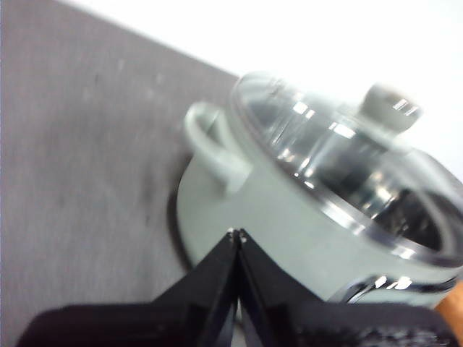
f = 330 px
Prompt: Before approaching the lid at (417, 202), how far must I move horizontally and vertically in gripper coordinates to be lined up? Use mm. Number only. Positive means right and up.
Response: +185, -75

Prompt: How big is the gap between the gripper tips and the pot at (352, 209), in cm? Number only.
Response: 9.5

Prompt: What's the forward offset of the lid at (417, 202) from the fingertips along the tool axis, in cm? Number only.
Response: 19.3

